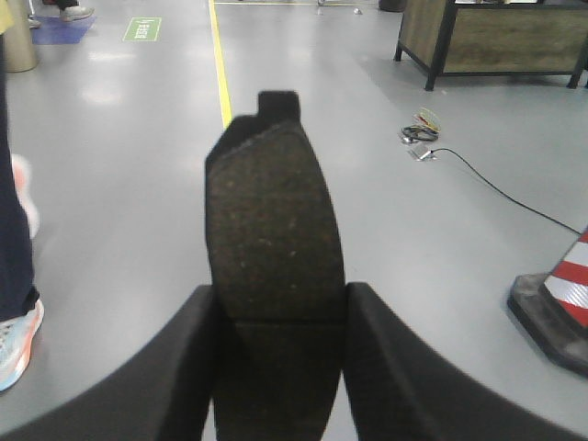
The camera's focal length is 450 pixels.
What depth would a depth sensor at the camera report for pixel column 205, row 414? 0.4 ft.
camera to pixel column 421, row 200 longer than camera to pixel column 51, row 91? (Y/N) N.
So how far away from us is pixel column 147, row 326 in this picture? 4.4 ft.
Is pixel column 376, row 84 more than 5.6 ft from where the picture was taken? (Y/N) Y.
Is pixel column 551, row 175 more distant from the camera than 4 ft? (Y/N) Y.
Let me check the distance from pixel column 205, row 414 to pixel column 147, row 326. 4.3 ft.
